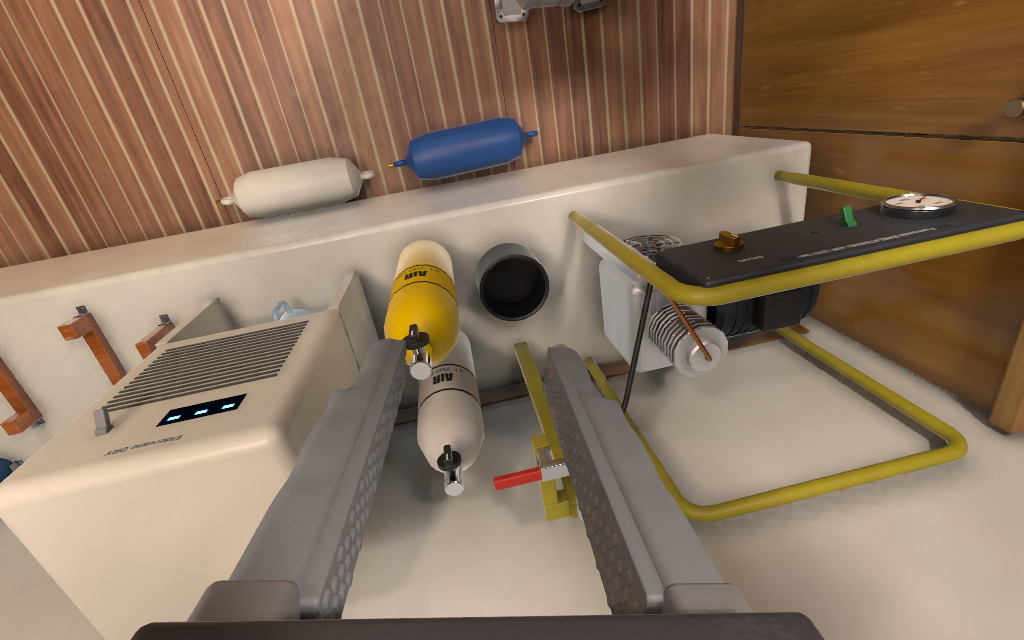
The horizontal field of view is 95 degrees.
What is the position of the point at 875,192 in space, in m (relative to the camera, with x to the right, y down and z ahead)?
(0.619, -0.217, 0.802)

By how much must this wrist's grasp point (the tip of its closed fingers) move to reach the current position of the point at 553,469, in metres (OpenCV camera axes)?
(0.064, 0.168, 0.412)

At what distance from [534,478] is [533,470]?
0.033ft

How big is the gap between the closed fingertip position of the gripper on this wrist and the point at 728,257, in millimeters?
533

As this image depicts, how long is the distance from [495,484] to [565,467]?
3.48 inches

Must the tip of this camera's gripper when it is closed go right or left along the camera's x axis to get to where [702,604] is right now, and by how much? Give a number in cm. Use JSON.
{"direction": "right", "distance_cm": 4.1}

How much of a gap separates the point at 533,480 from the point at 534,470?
0.043 ft

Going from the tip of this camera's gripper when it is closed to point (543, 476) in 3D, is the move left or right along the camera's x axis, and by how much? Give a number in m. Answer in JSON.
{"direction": "right", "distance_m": 0.052}

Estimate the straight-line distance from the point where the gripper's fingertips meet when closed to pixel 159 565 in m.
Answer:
0.585

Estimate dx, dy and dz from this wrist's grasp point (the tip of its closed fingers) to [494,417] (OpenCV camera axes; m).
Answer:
(-0.027, 0.204, 0.893)

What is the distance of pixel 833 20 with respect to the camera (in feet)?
3.191

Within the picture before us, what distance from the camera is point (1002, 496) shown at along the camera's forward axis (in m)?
0.691

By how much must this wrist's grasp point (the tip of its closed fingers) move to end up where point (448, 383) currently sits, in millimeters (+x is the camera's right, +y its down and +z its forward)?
(-99, 96, 662)

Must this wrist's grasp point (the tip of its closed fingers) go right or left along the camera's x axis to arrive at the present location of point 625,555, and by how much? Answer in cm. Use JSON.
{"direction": "right", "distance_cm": 3.3}

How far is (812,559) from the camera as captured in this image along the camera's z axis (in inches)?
25.65

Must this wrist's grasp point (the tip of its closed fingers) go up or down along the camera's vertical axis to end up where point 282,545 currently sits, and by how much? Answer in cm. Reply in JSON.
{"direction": "down", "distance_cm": 2.0}

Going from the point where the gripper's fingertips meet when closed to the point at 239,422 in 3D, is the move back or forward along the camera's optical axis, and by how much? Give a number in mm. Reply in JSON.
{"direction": "forward", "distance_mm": 342}

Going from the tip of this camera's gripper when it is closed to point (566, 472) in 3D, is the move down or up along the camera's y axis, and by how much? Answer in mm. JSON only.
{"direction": "down", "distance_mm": 173}

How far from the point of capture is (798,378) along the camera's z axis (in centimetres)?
101.2

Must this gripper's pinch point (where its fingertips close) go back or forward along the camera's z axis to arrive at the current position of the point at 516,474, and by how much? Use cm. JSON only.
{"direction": "forward", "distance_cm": 41.1}
